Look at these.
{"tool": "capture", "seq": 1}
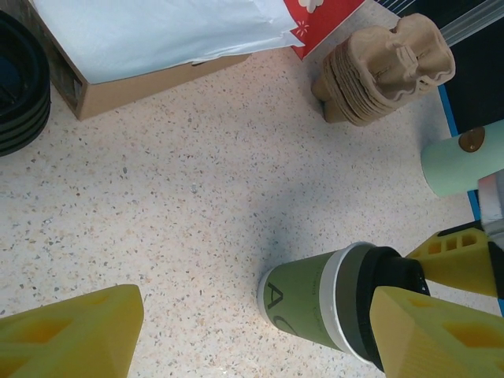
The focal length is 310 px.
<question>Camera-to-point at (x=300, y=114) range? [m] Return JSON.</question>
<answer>{"estimate_m": 0.409}</answer>
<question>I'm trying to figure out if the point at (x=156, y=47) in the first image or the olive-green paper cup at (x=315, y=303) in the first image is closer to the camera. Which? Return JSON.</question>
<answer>{"estimate": "olive-green paper cup at (x=315, y=303) in the first image"}</answer>
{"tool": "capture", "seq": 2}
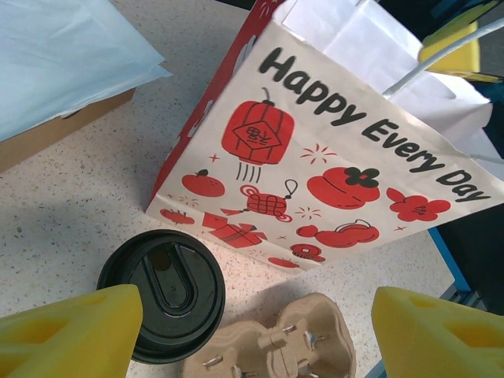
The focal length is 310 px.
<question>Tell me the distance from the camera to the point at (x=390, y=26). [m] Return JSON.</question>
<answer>{"estimate_m": 0.246}</answer>
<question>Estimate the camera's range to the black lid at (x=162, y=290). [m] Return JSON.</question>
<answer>{"estimate_m": 0.201}</answer>
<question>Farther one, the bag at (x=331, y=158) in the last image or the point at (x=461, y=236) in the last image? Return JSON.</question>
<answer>{"estimate": "point at (x=461, y=236) in the last image"}</answer>
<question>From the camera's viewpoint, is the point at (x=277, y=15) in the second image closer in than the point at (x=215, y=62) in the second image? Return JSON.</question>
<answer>{"estimate": true}</answer>
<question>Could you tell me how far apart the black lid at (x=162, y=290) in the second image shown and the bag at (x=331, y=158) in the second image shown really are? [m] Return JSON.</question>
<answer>{"estimate_m": 0.143}</answer>
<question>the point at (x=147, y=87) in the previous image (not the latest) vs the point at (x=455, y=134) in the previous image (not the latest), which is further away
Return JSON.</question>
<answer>{"estimate": "point at (x=455, y=134) in the previous image (not the latest)"}</answer>
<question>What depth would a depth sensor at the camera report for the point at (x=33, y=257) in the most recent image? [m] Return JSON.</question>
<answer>{"estimate_m": 0.267}</answer>
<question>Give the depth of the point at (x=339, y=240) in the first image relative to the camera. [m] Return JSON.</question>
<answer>{"estimate_m": 0.391}</answer>
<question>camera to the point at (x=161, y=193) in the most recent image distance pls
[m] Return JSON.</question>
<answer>{"estimate_m": 0.295}</answer>
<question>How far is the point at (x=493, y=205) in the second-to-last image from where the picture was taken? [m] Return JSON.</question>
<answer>{"estimate_m": 0.144}</answer>
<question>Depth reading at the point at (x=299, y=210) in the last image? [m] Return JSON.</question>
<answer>{"estimate_m": 0.273}</answer>
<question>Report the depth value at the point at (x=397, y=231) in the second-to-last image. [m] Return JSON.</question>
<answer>{"estimate_m": 0.470}</answer>
